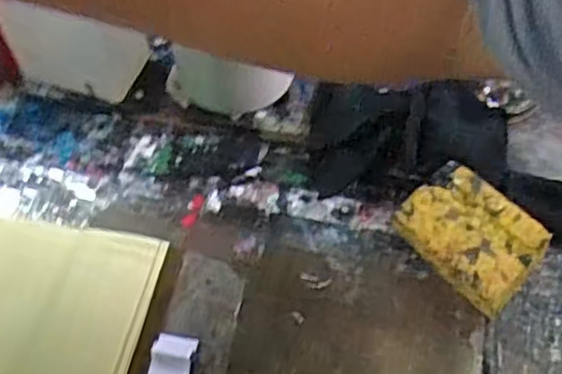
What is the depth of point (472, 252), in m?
0.468
